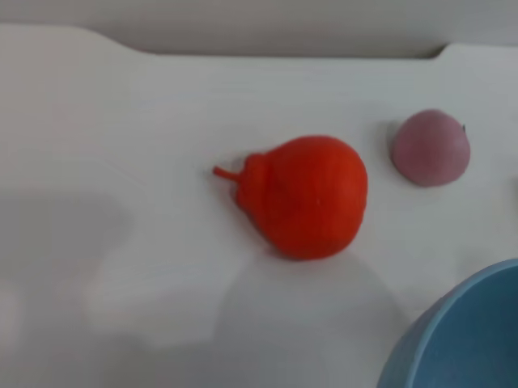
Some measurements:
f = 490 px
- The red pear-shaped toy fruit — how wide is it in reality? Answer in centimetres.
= 8
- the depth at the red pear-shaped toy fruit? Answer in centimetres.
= 30
